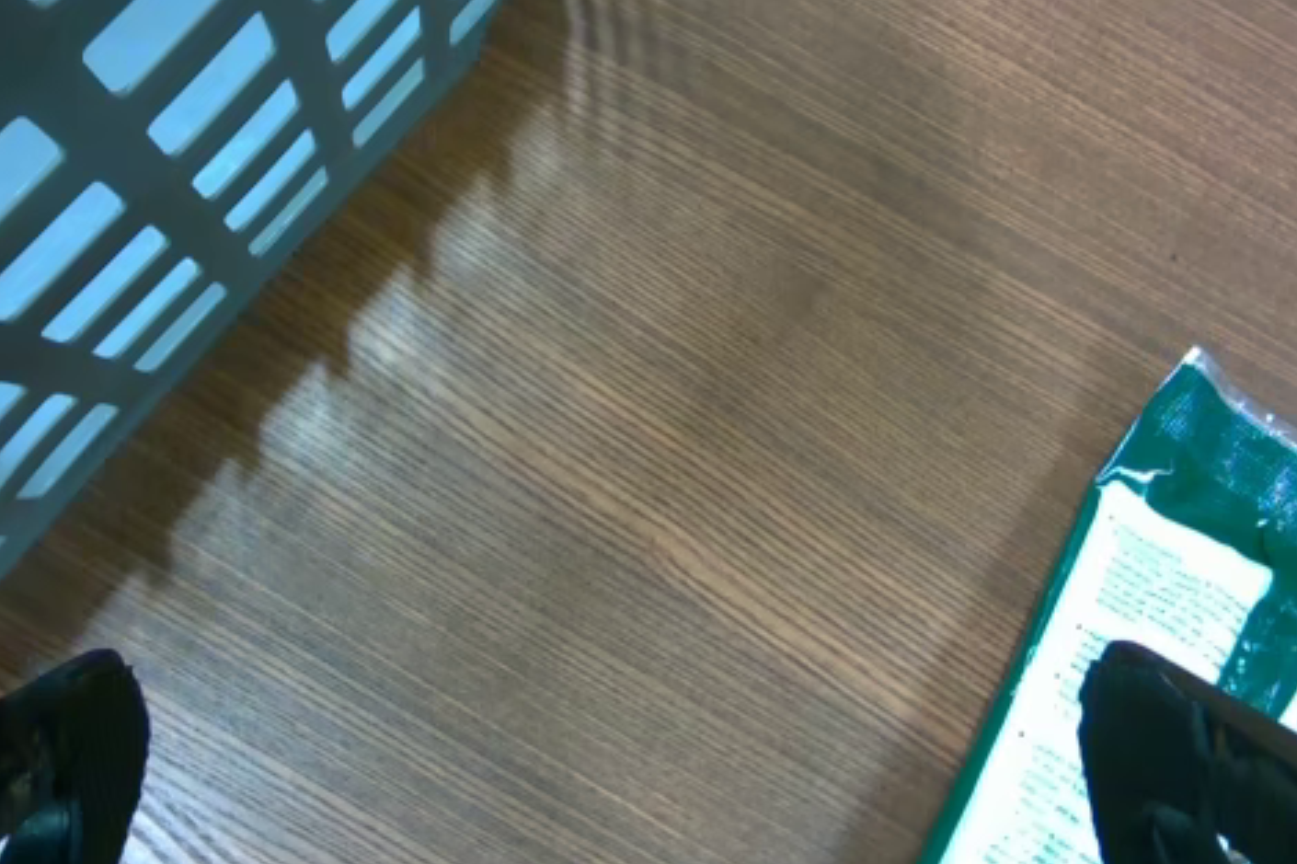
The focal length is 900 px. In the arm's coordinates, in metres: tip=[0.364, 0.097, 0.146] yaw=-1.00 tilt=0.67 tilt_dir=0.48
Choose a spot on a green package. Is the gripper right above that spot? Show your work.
Green package: pixel (1254, 561)
Going straight down, the gripper lands at: (572, 622)
Error right in the image ≈ 0.196 m
Error up in the image ≈ 0.018 m
Image right, in the arm's axes = (cos(yaw), sin(yaw)) = (cos(-1.00), sin(-1.00)) = (0.540, -0.841)
Image up, in the arm's axes = (-sin(yaw), cos(yaw)) = (0.841, 0.540)
Move = error right × image right + error up × image up = 0.196 × (0.540, -0.841) + 0.018 × (0.841, 0.540) = (0.121, -0.155) m
Target = tip + move = (0.364, 0.097) + (0.121, -0.155) = (0.485, -0.058) m
Length of the move = √(0.121² + (-0.155)²) = 0.197 m
Lined up (within 0.02 m)? 0.197 ≥ 0.02, so no
